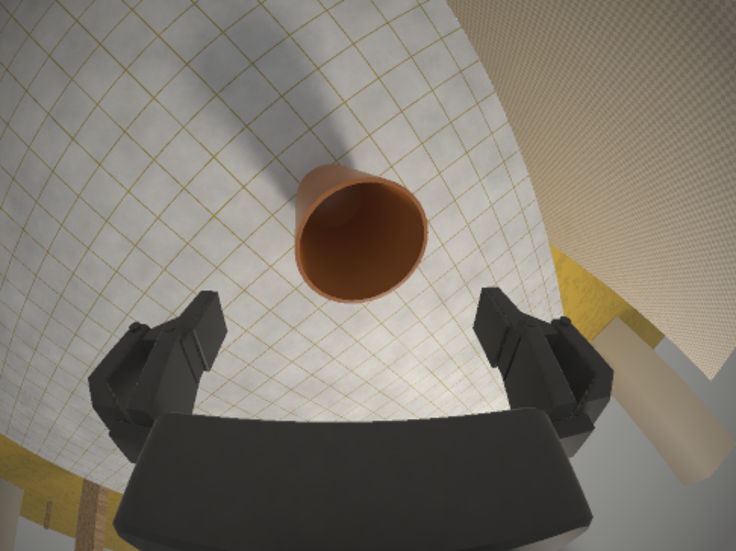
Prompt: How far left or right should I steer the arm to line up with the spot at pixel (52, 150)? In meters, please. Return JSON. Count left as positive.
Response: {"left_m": 0.258}

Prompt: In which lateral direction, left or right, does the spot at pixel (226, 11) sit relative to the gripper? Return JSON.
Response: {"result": "left"}

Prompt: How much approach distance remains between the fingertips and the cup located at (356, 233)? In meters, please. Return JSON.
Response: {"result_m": 0.167}

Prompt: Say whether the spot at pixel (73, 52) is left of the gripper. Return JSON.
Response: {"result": true}

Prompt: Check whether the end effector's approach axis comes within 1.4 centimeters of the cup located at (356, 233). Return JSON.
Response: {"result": false}

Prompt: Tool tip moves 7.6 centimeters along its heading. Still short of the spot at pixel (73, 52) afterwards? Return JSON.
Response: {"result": true}

